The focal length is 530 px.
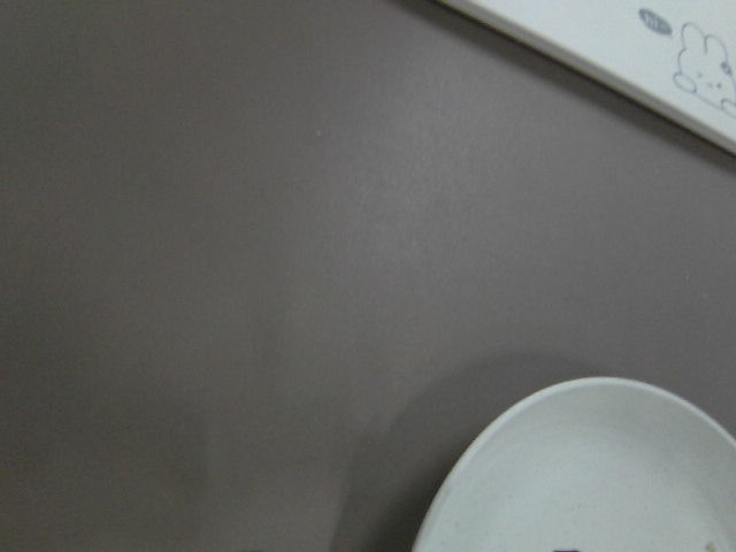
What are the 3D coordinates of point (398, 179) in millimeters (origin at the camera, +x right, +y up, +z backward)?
(13, 44, -239)

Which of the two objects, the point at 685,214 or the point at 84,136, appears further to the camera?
the point at 685,214

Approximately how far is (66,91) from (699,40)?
15.25 inches

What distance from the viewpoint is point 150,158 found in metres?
0.20

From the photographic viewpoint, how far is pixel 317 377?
200 millimetres

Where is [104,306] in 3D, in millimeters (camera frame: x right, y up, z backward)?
(-89, -9, -181)

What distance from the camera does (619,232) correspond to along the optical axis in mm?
281

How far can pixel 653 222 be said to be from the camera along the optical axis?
0.29 metres

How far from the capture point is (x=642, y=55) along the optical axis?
1.091ft

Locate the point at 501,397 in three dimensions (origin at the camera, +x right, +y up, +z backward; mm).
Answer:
(56, -50, -227)

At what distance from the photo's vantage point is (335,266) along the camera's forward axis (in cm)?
21.6

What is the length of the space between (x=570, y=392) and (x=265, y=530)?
126mm

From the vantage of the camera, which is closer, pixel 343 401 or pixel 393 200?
pixel 343 401

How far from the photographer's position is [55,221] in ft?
0.60

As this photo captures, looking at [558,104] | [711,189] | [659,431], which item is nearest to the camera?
[659,431]

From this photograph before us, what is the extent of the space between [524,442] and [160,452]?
0.442 feet

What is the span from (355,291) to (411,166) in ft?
0.22

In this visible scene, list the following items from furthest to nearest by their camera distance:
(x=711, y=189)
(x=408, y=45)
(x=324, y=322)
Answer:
(x=711, y=189), (x=408, y=45), (x=324, y=322)

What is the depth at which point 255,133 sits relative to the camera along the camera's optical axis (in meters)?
0.22

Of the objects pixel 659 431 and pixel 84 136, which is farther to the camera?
pixel 659 431

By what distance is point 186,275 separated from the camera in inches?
7.62

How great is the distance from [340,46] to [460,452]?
0.617 ft

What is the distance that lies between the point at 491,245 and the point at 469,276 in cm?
2.1
